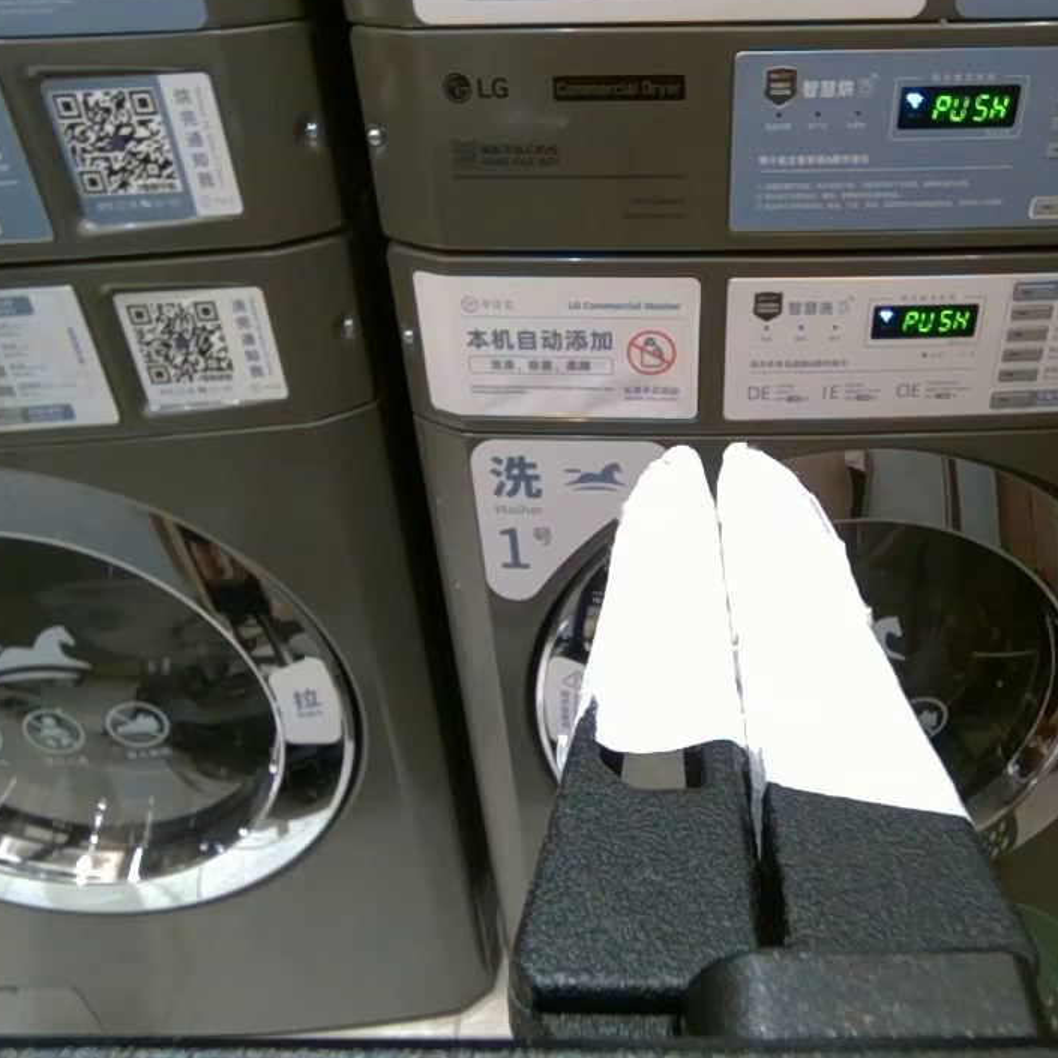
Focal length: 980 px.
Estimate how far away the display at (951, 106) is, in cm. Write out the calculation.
Physical size ≈ 6.8 cm
Opposite edges: (897, 107), (1019, 106)
Size in the image = √((1019 − 897)² + (107 − 106)²) = 122 px
Distance from the camera = focal length × physical size ÷ size in the image = 980 × 6.8 ÷ 122 = 54.6 cm
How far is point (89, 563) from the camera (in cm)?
75.8
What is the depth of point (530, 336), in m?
0.636
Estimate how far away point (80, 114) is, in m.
0.563
